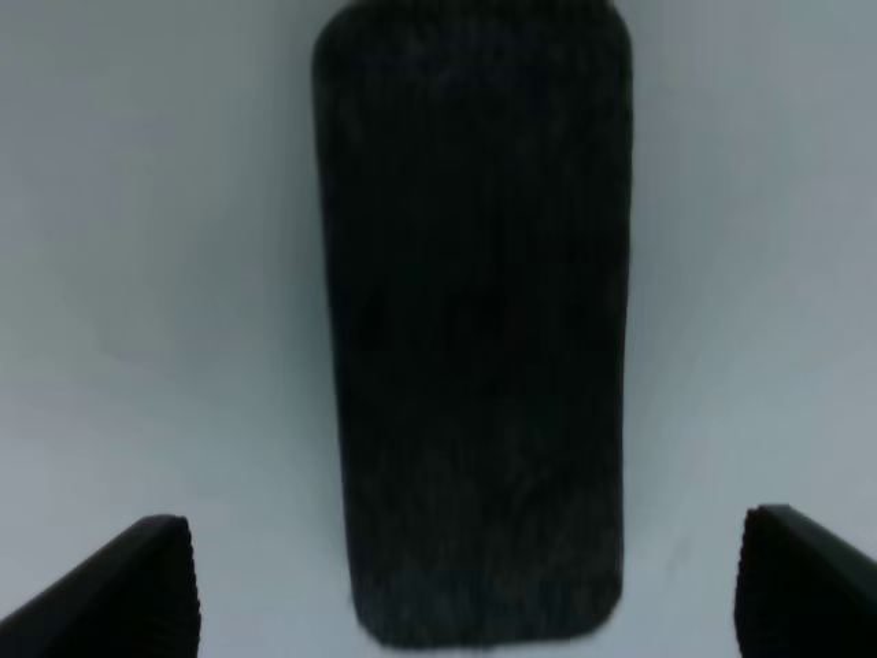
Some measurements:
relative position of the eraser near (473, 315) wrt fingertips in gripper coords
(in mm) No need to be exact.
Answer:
2 mm to the right, then 23 mm up, then 31 mm forward.
